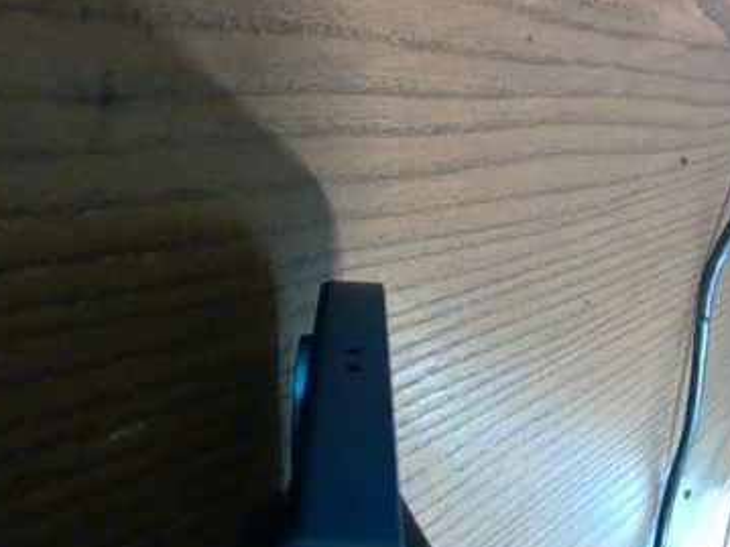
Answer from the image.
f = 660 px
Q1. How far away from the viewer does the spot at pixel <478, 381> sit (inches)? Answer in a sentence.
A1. From the lens, the spot at pixel <478, 381> is about 5.1 in away.

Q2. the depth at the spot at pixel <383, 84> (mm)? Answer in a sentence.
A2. The spot at pixel <383, 84> has a depth from the camera of 85 mm.

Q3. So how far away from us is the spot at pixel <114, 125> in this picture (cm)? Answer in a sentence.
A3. Along the camera's viewing axis, the spot at pixel <114, 125> is 6.0 cm out.

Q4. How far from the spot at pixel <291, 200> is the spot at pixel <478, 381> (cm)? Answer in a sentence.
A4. The spot at pixel <478, 381> and the spot at pixel <291, 200> sit about 6.6 cm from each other.

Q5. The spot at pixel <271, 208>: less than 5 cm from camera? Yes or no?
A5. no

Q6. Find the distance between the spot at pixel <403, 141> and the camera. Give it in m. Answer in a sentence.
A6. The z-distance from the camera to the spot at pixel <403, 141> is 0.091 m.

